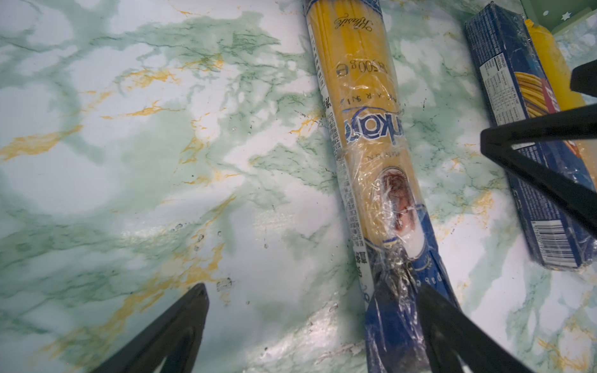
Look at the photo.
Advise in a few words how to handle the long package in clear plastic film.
Grip gently, avoid bending it
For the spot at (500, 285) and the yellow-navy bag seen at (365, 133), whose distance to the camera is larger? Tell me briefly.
The spot at (500, 285), by depth.
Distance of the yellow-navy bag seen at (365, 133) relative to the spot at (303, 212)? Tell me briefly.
Just about 6.8 centimetres.
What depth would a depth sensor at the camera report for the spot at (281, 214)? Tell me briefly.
That's 15.3 centimetres.
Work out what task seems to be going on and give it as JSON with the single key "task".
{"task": "picking up a packaged item from a marbled surface"}
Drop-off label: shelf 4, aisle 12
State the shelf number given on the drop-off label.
The label gives shelf 4.
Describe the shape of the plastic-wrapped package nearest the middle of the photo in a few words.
Long and narrow
